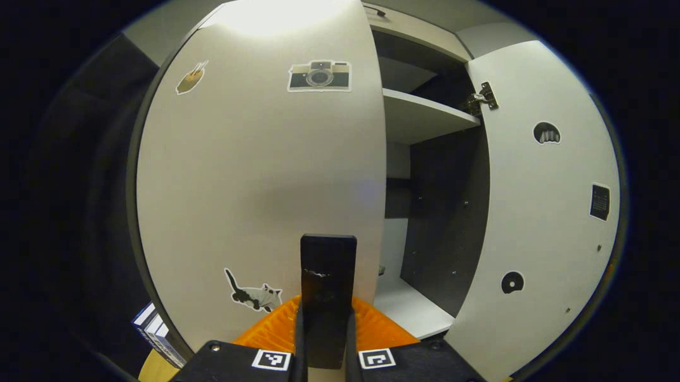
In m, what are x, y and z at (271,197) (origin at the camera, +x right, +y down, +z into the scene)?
(-0.047, 0.005, 0.133)

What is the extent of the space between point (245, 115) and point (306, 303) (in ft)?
0.514

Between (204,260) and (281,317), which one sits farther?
(204,260)

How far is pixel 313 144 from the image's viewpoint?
135 mm

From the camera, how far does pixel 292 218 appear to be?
0.134 meters

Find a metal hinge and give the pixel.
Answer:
(483,98)

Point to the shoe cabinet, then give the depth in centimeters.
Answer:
(425, 166), 43.8 centimeters

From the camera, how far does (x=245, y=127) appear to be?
13.6 centimetres

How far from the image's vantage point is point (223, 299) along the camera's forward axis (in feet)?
0.426

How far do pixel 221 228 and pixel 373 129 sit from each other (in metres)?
0.139

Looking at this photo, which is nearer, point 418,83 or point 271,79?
point 271,79

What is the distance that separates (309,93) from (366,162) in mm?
74

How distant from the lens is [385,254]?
1.548ft

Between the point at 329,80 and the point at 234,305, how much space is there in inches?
8.84

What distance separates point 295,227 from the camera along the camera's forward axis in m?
0.134

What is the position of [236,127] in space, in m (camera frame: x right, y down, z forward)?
(-0.079, -0.059, 0.136)

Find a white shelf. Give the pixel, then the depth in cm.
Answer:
(425,116), 28.9 cm

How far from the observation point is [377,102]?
13.8cm

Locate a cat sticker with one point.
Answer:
[253,293]

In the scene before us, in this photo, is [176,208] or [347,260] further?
[176,208]

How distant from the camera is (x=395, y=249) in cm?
47.8
